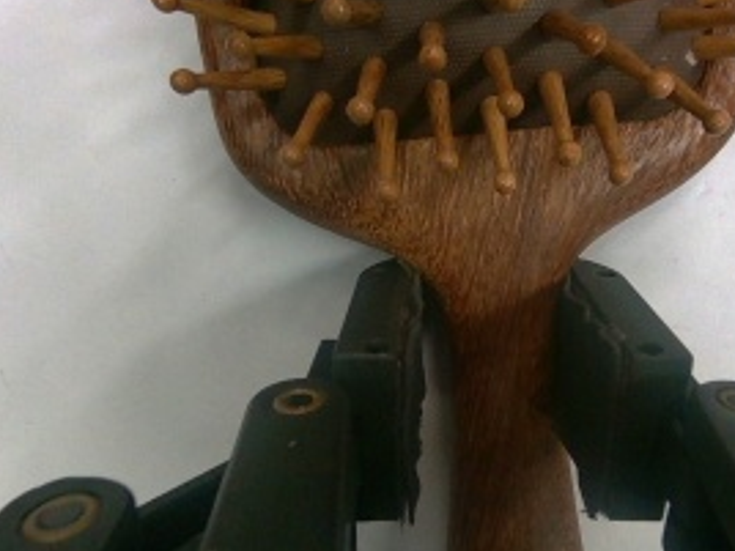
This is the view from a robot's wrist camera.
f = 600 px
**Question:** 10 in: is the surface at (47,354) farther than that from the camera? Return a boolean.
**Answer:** False

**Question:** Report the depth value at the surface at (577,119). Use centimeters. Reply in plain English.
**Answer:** From where the picture was taken, the surface at (577,119) is about 7.4 cm away.

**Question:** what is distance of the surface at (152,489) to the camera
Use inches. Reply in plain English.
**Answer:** The surface at (152,489) sits 4.5 in from the camera.

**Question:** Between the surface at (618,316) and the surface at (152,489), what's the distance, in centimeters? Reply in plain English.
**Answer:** The distance from the surface at (618,316) to the surface at (152,489) is 9.0 cm.

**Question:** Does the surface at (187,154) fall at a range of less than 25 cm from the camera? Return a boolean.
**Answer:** True

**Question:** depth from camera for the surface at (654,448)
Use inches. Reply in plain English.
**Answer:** Looking through the camera, the surface at (654,448) is about 2.6 in away.

